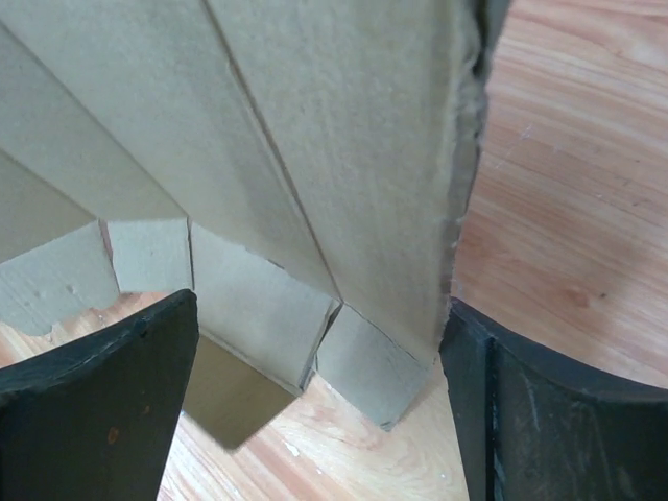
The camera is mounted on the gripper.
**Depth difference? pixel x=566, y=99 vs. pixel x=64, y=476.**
98mm

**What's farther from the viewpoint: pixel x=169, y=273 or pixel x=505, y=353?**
pixel x=169, y=273

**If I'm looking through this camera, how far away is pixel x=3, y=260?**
223mm

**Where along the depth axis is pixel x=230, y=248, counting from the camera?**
217mm

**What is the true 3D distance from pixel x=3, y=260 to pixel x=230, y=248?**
116mm

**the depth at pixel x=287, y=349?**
211mm

